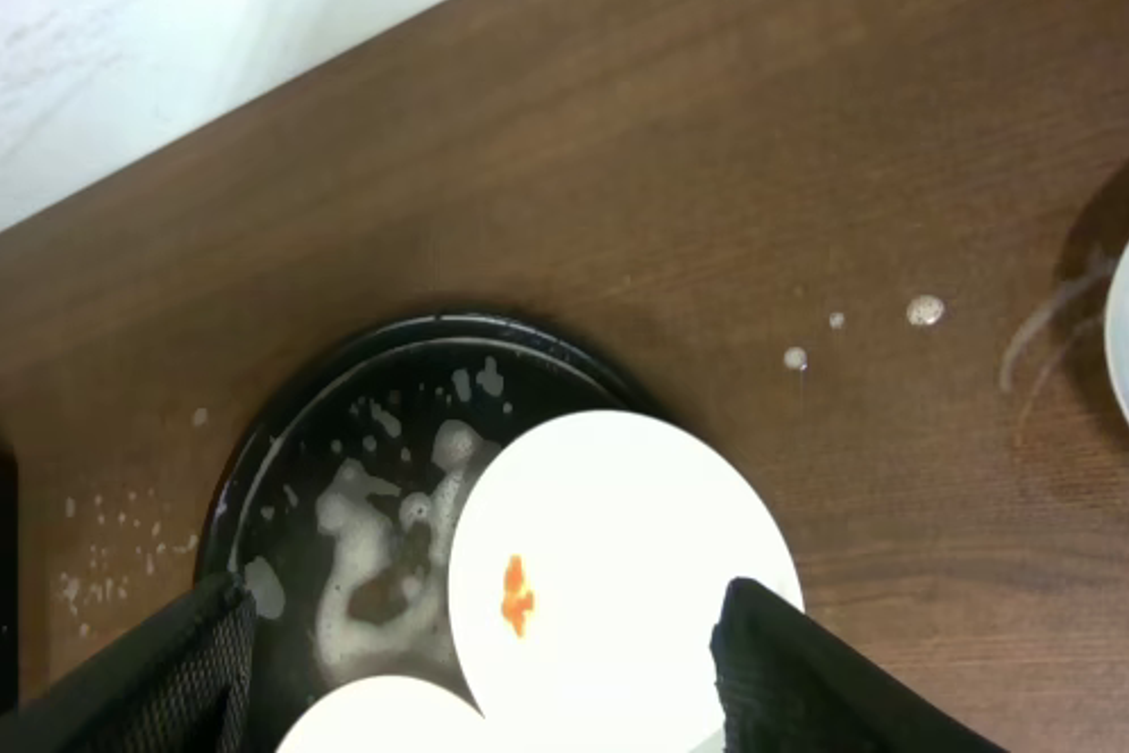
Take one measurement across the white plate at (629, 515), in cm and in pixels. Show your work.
True size ~ 17.9 cm
Opposite edges: (449, 577), (796, 585)
Size in pixels = sqrt((796 - 449)**2 + (585 - 577)**2) = 347 px
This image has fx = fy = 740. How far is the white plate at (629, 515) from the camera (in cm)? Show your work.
Distance = focal length * true size / size in pixels = 740 * 17.9 / 347 = 38.2 cm
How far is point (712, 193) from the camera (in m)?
0.401
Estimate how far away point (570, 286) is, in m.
0.431
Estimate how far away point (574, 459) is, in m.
0.397
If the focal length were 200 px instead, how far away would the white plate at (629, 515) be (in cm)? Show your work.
Distance = focal length * true size / size in pixels = 200 * 17.9 / 347 = 10.3 cm
